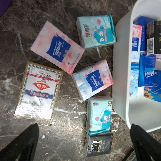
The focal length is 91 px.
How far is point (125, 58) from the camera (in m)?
0.16
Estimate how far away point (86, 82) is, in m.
0.17
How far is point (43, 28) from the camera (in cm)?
13.9
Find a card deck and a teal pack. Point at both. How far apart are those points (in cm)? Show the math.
Card deck: at (39, 90), depth ≈ 15.4 cm
Teal pack: at (99, 114), depth ≈ 18.5 cm
Gap in the image plane ≈ 11.7 cm
Depth gap = 18.5 - 15.4 = 3.1 cm
Distance = √(gap in the image plane² + depth gap²) = √(11.7² + 3.1²) = 12.1 cm
